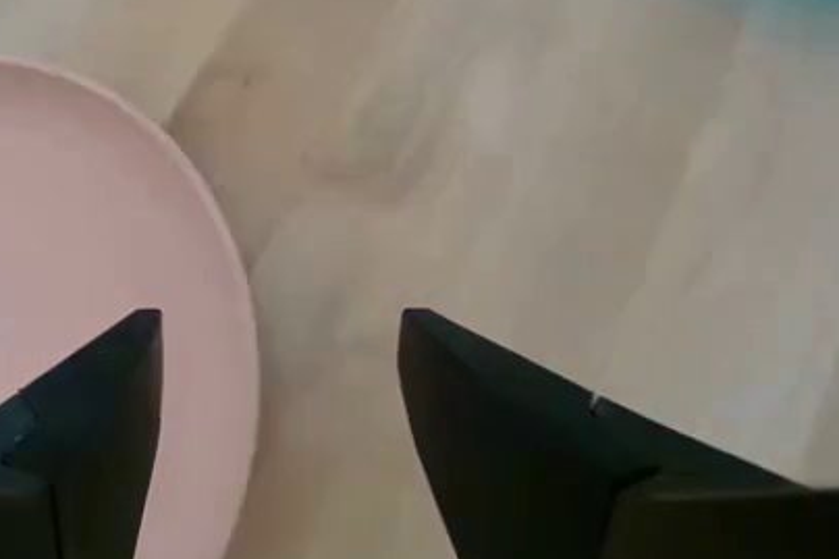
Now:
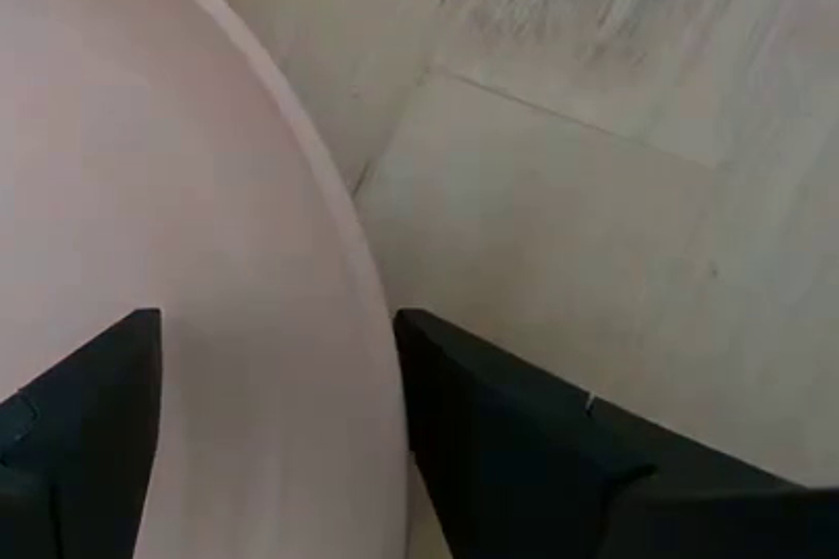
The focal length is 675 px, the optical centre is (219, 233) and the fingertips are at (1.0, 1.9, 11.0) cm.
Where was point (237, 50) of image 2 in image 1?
[190, 179]
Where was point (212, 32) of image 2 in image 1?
[177, 168]
